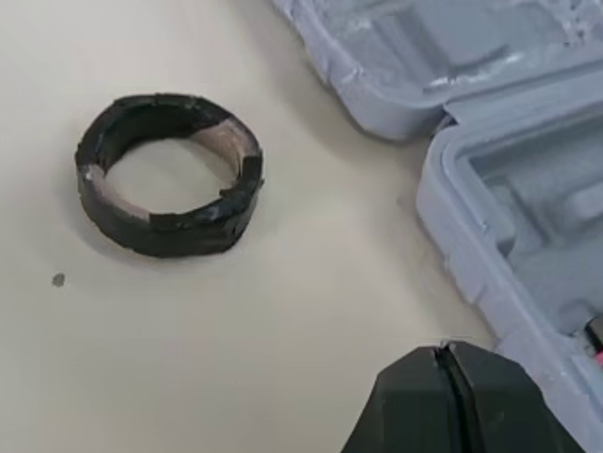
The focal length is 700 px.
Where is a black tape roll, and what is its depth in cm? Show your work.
Pixel: (211, 229)
Edge pixels: (78, 176), (262, 176)
Size in the image = 262 − 78 = 184 px
Real size ≈ 4.3 cm
Distance = focal length × real size ÷ size in the image = 700 × 4.3 ÷ 184 = 16.4 cm
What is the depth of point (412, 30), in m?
0.222
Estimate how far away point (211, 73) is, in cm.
20.0
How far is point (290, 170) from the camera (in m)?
0.192
